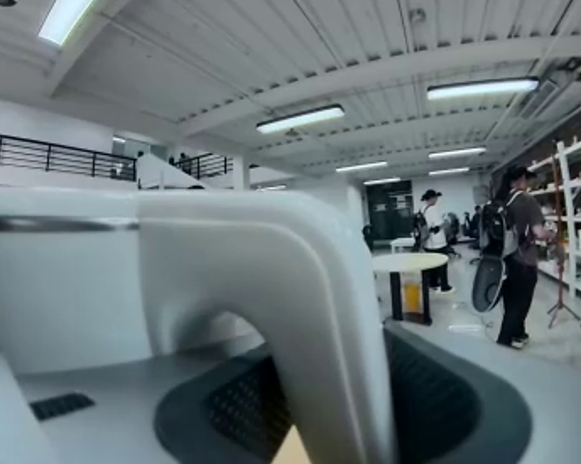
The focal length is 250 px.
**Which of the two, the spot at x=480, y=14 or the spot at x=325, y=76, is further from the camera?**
Between the spot at x=480, y=14 and the spot at x=325, y=76, the greater distance from the camera belongs to the spot at x=325, y=76.

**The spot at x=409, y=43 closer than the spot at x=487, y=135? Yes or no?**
yes

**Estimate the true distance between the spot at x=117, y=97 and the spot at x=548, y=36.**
Measured in 3D, the distance from the spot at x=117, y=97 to the spot at x=548, y=36 is 15.9 feet.

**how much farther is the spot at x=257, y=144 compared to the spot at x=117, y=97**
Compared with the spot at x=117, y=97, the spot at x=257, y=144 is farther from the lens by 7.1 feet.

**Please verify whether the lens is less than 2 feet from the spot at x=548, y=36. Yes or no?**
no

